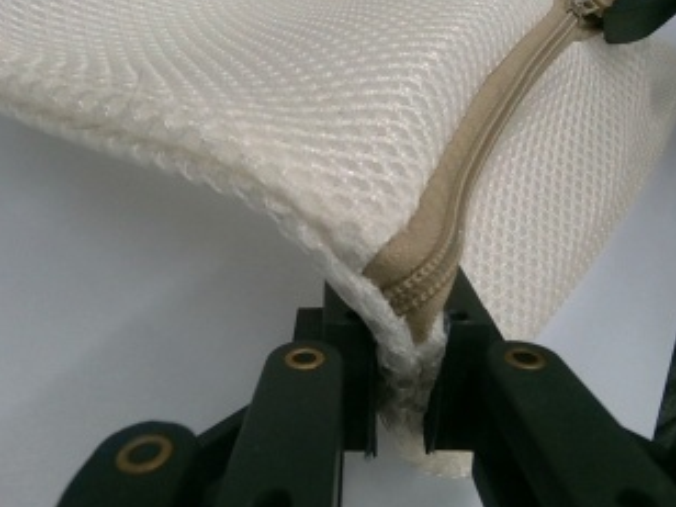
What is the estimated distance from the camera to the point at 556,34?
0.161m

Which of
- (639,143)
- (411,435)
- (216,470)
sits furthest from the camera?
(639,143)

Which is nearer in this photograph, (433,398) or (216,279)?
(433,398)

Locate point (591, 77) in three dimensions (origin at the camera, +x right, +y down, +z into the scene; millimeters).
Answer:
(94, -65, 176)

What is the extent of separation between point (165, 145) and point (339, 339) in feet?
0.146

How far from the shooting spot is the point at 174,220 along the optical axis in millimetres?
132

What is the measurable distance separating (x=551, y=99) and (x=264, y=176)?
131 mm

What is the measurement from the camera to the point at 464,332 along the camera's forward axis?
0.241 feet

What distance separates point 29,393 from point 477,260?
10.9cm

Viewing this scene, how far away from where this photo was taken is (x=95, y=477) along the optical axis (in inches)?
2.02

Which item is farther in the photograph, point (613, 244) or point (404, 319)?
point (613, 244)

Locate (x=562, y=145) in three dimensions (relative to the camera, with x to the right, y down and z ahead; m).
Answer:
(0.079, -0.038, 0.166)

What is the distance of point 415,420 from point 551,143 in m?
0.120

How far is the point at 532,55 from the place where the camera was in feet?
0.508

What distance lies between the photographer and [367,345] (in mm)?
79

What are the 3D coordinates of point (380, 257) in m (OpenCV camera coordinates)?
(0.007, 0.001, 0.080)

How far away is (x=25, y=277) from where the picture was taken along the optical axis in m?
0.113

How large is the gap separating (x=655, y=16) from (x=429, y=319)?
0.475ft

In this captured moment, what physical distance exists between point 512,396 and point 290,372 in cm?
3.0

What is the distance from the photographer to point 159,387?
10.9cm

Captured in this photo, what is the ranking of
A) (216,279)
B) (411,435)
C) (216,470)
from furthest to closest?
1. (216,279)
2. (411,435)
3. (216,470)

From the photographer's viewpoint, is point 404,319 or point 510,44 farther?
point 510,44

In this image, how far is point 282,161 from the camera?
0.264 feet
